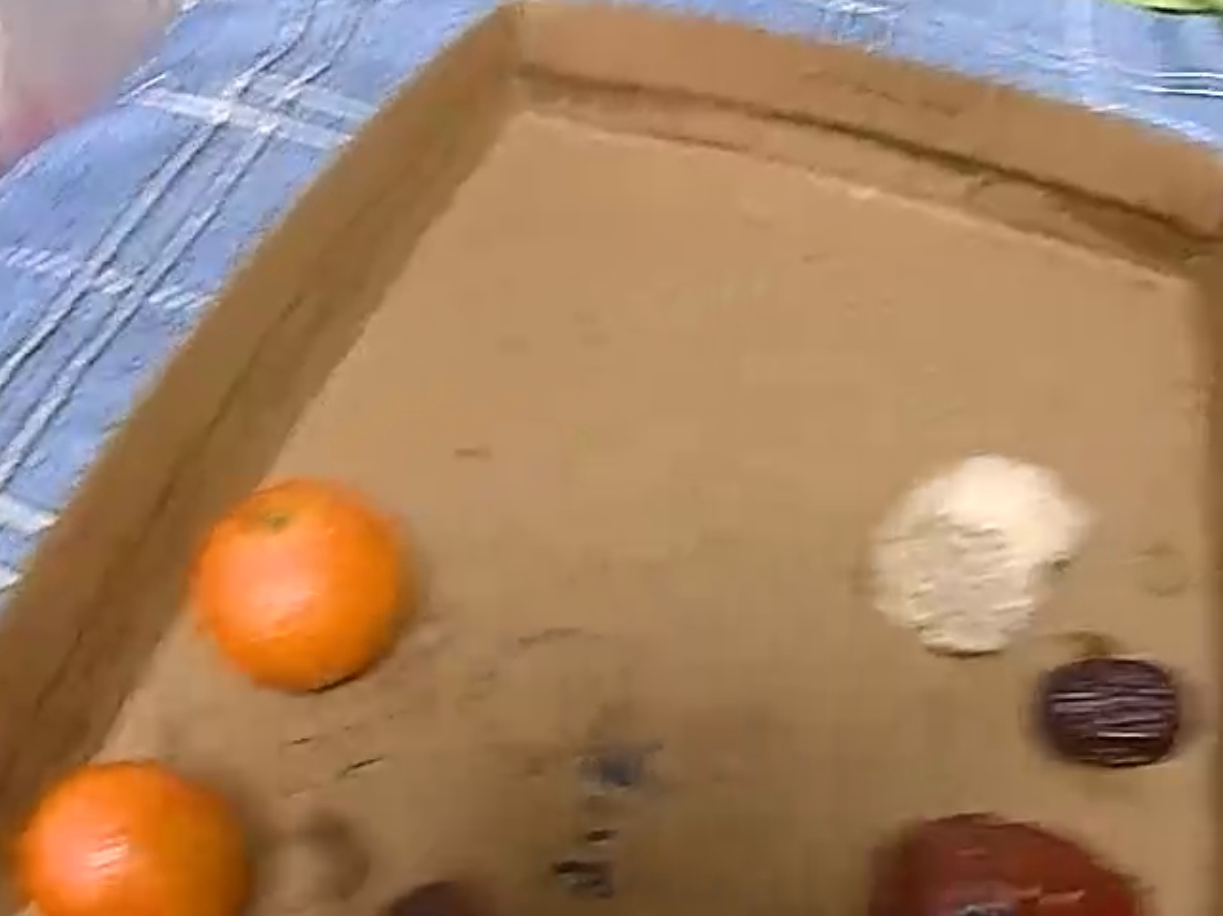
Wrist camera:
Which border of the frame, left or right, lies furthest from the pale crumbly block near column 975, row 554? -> Left.
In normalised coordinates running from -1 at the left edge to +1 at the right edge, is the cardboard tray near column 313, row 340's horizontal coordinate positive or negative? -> Negative.
